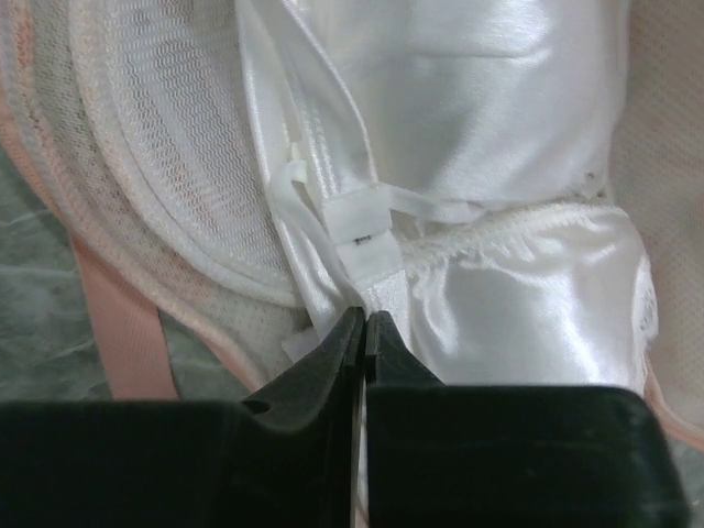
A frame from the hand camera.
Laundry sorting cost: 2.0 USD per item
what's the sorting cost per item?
The sorting cost is 2.0 USD per item.
I'd like to know how much farther point (173, 355) is than point (462, 496) from where the camera is. [cm] Just the number.
13.6
Of the two, point (355, 117) and point (587, 254), which one is farther back?
point (587, 254)
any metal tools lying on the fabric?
No, there are no metal tools on the fabric.
Range to the spot located at (361, 220) in cm? Just the number.
13.9
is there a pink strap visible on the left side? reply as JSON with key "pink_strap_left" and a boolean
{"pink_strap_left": true}
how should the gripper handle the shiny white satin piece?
Pinch it gently and lift slowly so the straps don't snag or pull the other fabric along.
